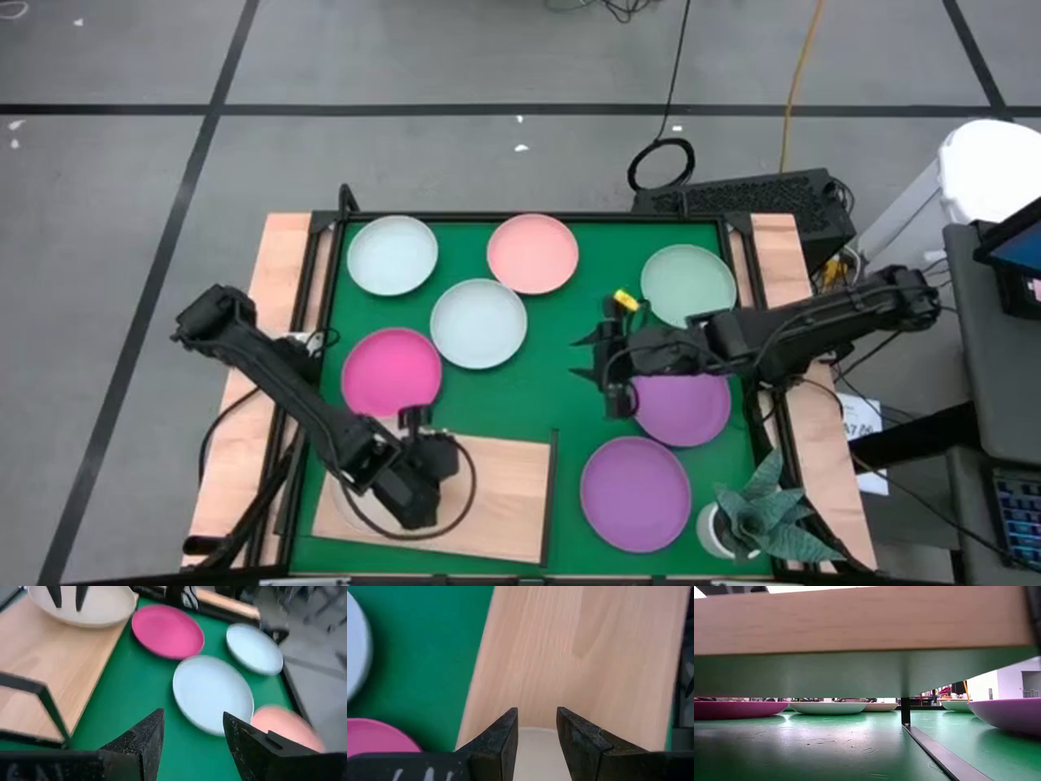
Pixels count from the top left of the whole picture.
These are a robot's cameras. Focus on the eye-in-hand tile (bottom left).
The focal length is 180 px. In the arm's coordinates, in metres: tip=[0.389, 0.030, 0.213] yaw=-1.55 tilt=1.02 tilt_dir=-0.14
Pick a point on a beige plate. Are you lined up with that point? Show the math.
Beige plate: at (95, 613)
Going straight down, the gripper lands at: (146, 774)
Offset right in the picture ≈ -0.148 m
Offset up in the picture ≈ 0.294 m
Picture right, in the arm's axes = (cos(yaw), sin(yaw)) = (cos(-1.55), sin(-1.55)) = (0.021, -1.000)
Picture up, in the arm's axes = (-sin(yaw), cos(yaw)) = (1.000, 0.021)
Move = offset right × picture right + offset up × picture up = -0.148 × (0.021, -1.000) + 0.294 × (1.000, 0.021) = (0.291, 0.154) m
Target = tip + move = (0.389, 0.030) + (0.291, 0.154) = (0.680, 0.184) m
Distance to move = √(0.291² + 0.154²) = 0.329 m
Lined up (within 0.02 m)? 0.329 ≥ 0.02, so no
